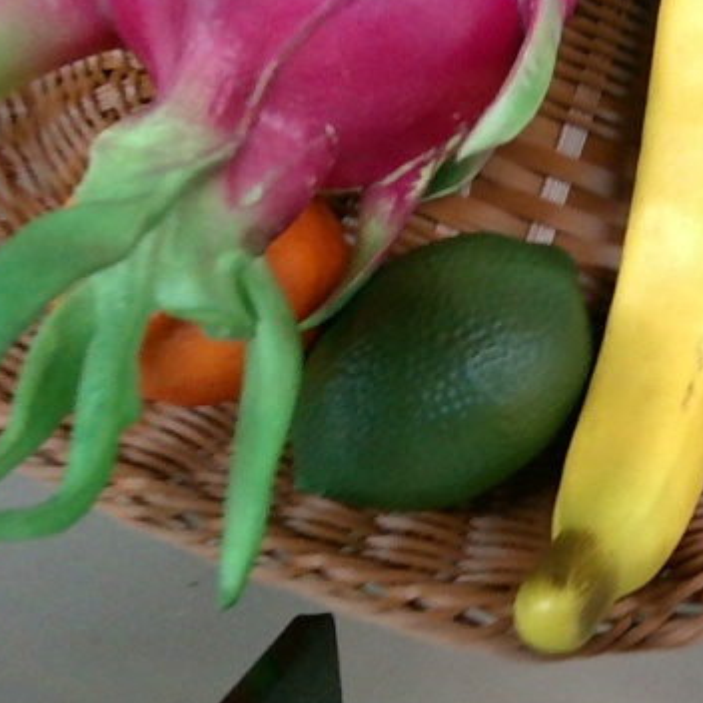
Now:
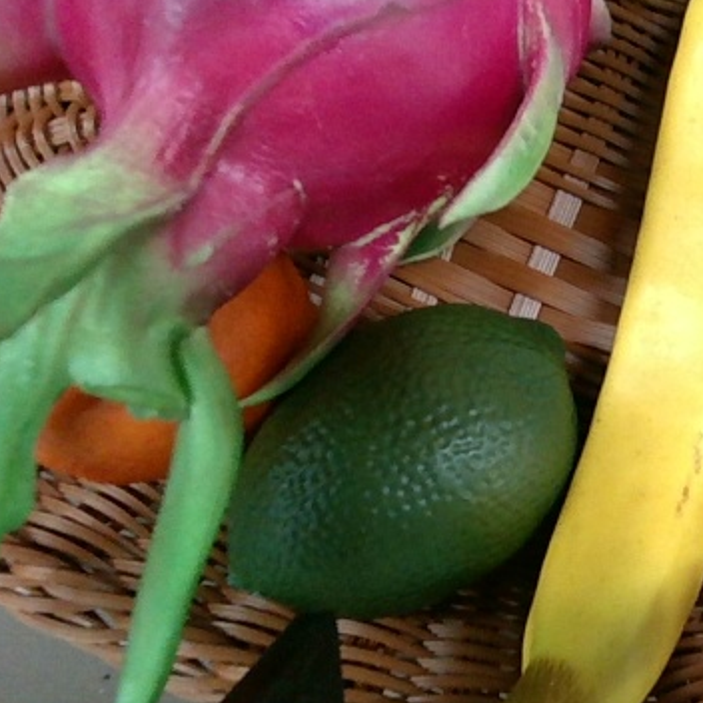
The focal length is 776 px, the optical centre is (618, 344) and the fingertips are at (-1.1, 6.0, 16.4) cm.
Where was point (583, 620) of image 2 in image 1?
[603, 498]
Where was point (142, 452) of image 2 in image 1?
[215, 374]
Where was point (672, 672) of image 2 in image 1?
[684, 548]
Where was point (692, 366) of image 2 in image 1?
[692, 276]
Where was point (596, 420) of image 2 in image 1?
[608, 330]
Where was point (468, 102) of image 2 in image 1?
[474, 45]
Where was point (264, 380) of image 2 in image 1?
[313, 308]
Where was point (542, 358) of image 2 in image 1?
[556, 276]
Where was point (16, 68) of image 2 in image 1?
[77, 41]
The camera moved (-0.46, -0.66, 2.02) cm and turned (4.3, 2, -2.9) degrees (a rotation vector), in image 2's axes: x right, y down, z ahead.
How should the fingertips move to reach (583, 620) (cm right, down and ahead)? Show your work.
Match in image 1: (603, 498)
Lens distortion: small
With the camera's turn undone = (603, 498) rotated by (-4.3, -2, 2.9) degrees = (566, 558)
Disparity in y = 558 - 620 = -62 px
Pixels from centre = 558 - 344 = 214 px
Depth = (focal length × move down - pixels from centre × move ahead) / disparity = (776 × (-0.66) - 214 × 2.02) / (-62) = (-512.16 - 432.28) / (-62) = -944.44 / (-62) = 15.2 cm
Right of the camera = (x - centre x) × depth / focal length = (583 - 618) × 15.2 / 776 = -0.7 cm
Down from the camera = (y - centre y) × depth / focal length = (620 - 344) × 15.2 / 776 = 5.4 cm
From the fingertips = (right, down, depth) - fingertips = (-0.7, 5.4, 15.2) - (-1.1, 6.0, 16.4) = (0.4, -0.6, -1.2) cm
Between the fingers? yes
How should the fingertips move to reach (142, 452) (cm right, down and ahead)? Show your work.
Match in image 1: (215, 374)
Lens distortion: small
With the camera's turn undone = (215, 374) rotated by (-4.3, -2, 2.9) degrees = (175, 412)
Disparity in y = 412 - 452 = -40 px
Pixels from centre = 412 - 344 = 68 px
Depth = (focal length × move down - pixels from centre × move ahead) / disparity = (776 × (-0.66) - 68 × 2.02) / (-40) = (-512.16 - 137.36) / (-40) = -649.52 / (-40) = 16.2 cm
Right of the camera = (x - centre x) × depth / focal length = (142 - 618) × 16.2 / 776 = -9.9 cm
Down from the camera = (y - centre y) × depth / focal length = (452 - 344) × 16.2 / 776 = 2.3 cm
From the fingertips = (right, down, depth) - fingertips = (-9.9, 2.3, 16.2) - (-1.1, 6.0, 16.4) = (-8.8, -3.7, -0.2) cm
Between the fingers? no
